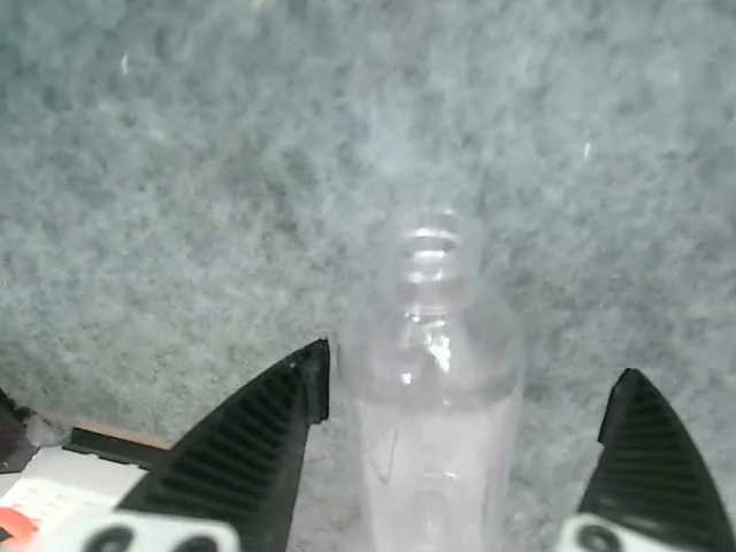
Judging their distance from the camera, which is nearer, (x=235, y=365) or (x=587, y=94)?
(x=587, y=94)

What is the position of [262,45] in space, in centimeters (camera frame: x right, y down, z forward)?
(-2.5, -5.0, 11.3)

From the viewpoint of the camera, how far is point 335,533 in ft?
0.68

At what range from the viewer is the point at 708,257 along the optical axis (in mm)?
126

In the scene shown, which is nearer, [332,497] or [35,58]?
[35,58]

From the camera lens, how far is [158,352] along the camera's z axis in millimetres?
163

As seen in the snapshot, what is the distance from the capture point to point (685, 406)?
0.15m

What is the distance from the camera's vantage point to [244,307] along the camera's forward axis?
0.15 m

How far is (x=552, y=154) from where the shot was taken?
0.12m

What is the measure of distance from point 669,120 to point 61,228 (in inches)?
6.08

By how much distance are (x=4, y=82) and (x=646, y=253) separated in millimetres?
161

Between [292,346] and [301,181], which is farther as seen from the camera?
[292,346]

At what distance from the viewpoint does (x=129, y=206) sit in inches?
5.40

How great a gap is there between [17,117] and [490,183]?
11.7 centimetres

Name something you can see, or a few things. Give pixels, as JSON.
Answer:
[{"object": "clear bottle", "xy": [431, 381]}]

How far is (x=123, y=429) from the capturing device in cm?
18.7

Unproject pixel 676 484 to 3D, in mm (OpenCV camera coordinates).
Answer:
(48, 33, 84)

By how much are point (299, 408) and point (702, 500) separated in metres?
0.07
